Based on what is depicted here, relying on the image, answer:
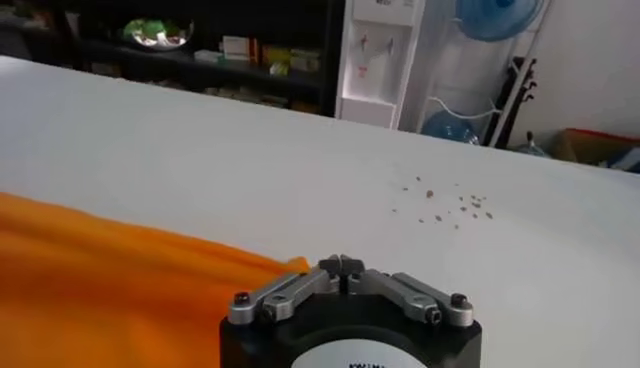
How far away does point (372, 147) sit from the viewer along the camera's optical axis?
474 millimetres

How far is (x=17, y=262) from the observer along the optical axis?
10.34 inches

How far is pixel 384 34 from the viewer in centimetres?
130.1

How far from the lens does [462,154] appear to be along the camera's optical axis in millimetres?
477

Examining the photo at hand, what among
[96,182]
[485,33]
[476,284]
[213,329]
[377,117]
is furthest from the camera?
[377,117]

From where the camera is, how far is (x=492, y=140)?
150.2 cm

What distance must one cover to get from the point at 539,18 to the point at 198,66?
154.9cm

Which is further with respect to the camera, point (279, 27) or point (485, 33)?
point (279, 27)

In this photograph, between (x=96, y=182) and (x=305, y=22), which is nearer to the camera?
(x=96, y=182)

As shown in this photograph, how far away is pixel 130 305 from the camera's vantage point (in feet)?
0.82

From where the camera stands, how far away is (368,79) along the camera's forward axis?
144.6 centimetres

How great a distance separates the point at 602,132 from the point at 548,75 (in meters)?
0.44

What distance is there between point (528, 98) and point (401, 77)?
68.1cm

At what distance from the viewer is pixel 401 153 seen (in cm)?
46.7

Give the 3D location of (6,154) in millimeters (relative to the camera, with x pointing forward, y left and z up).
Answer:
(399, 389, 38)

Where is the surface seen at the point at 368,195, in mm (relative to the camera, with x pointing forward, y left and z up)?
(388, -53, -12)

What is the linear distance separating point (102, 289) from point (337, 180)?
25.9 cm
